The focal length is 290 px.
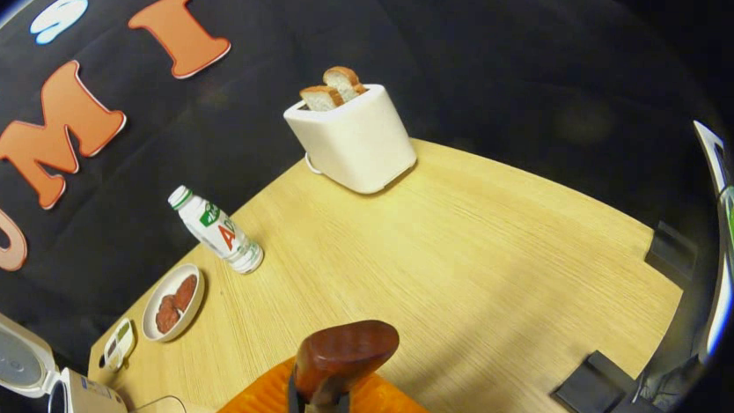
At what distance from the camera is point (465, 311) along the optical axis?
25.2 cm

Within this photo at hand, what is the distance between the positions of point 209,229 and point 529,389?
465 millimetres

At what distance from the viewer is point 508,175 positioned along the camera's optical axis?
367 millimetres

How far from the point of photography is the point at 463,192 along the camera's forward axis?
0.383 m

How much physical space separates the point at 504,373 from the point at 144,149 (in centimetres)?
82.7

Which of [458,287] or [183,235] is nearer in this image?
[458,287]

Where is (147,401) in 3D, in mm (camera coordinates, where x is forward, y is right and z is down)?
(278, -389, 405)

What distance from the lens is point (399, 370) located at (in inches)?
9.00

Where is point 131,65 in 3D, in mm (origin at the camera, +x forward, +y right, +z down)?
(421, -531, -421)

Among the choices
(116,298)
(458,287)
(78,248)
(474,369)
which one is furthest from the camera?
(116,298)

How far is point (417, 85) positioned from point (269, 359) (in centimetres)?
88.4

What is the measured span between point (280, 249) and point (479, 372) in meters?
0.379

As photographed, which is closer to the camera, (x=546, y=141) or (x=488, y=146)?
(x=546, y=141)

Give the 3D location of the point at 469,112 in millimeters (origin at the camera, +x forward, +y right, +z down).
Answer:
(762, 312, -318)

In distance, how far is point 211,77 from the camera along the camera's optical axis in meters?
0.562

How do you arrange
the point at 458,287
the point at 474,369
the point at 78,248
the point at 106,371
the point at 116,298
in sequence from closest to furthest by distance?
the point at 474,369 < the point at 458,287 < the point at 106,371 < the point at 78,248 < the point at 116,298

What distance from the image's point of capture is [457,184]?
400 millimetres

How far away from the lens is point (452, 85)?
2.402ft

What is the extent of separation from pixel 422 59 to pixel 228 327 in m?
0.886

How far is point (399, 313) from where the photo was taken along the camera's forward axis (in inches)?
11.10

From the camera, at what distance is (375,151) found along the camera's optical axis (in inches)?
15.92

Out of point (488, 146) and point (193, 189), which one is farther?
point (488, 146)

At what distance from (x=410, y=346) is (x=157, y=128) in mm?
733
